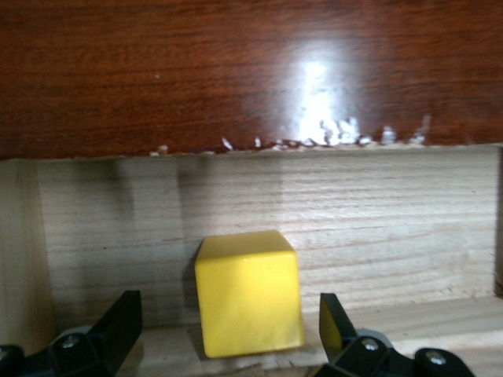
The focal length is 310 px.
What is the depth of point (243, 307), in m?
0.147
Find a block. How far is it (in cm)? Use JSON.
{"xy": [247, 271], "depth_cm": 14.6}
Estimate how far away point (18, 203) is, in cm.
16.0
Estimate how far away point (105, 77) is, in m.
0.097
